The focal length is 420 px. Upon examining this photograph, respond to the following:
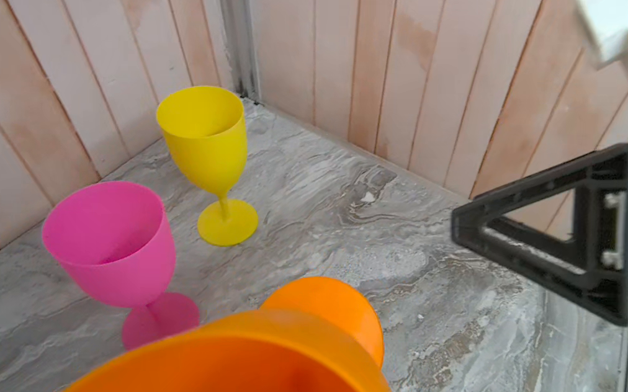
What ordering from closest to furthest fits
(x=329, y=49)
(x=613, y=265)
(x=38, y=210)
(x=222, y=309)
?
(x=613, y=265)
(x=222, y=309)
(x=38, y=210)
(x=329, y=49)

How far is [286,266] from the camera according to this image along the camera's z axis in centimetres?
54.6

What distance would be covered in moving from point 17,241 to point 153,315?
0.654ft

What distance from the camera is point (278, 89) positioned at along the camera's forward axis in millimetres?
804

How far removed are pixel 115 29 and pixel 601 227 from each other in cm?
62.3

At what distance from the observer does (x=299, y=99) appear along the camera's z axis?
0.792m

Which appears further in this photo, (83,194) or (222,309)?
(222,309)

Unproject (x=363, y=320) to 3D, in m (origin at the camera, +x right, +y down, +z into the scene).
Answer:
(0.028, 0.063, 0.222)

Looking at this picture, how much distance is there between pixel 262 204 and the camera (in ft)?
2.011

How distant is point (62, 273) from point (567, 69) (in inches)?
25.46

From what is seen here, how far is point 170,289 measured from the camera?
0.528m

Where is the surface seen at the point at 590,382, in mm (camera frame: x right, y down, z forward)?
(324, 207, 426)

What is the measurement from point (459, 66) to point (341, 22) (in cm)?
19.0

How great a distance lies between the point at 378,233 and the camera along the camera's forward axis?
57.5cm

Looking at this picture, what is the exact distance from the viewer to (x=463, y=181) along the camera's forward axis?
67.7 cm

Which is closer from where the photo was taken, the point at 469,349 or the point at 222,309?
the point at 469,349

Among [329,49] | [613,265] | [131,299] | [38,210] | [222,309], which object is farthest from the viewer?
[329,49]

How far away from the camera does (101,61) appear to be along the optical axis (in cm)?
61.6

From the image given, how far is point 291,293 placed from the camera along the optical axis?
23.4 cm

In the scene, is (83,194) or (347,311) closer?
(347,311)

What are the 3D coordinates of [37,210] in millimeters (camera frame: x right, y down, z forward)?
(-335, 20, 616)

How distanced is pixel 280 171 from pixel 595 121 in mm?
451

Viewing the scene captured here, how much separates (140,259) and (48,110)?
0.318 metres
